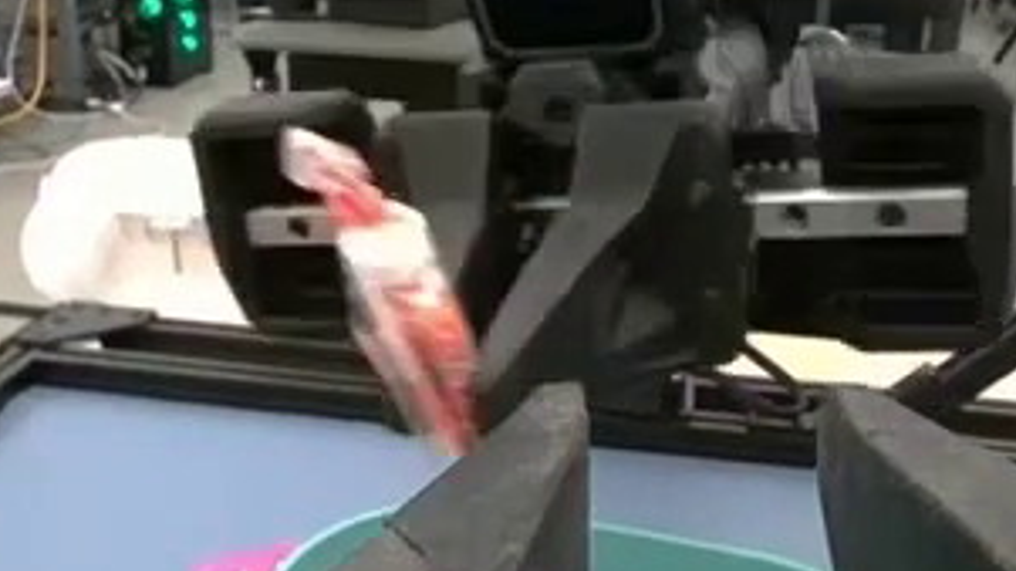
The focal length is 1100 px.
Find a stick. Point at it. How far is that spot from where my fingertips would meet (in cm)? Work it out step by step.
Where the fingertips would meet: pixel (707, 455), depth ≈ 11.0 cm
Stick: pixel (383, 305), depth ≈ 16.1 cm
Forward = object depth - fingertip depth = 16.1 - 11.0 = 5.1 cm
Right of the fingertips ≈ -4.3 cm
Down from the fingertips ≈ -1.3 cm
Straight-line distance = √(forward² + right² + down²) = √(5.1² + (-4.3)² + (-1.3)²) = 6.8 cm
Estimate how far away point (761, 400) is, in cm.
65.5
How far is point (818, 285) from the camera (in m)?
0.245
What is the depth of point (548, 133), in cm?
24.7
